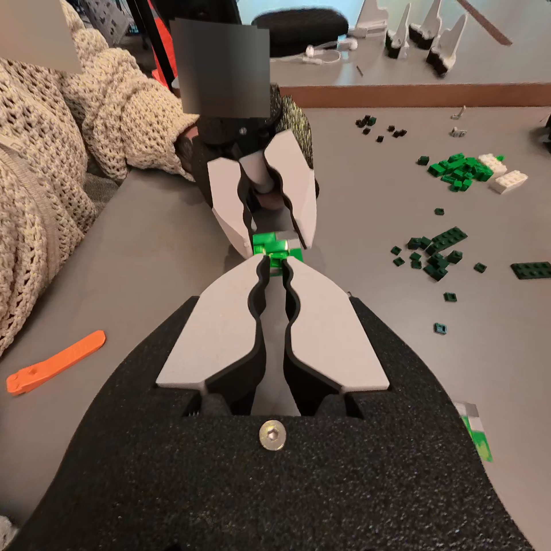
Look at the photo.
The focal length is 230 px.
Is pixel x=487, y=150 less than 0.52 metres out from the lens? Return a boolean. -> true
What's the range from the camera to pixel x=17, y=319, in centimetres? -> 20.5 centimetres
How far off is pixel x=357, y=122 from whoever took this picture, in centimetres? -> 36.2 centimetres
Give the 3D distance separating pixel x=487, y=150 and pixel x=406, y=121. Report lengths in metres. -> 0.119 metres
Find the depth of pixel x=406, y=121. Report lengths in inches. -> 14.2 inches
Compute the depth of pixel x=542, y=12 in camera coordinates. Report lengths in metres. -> 0.488 metres
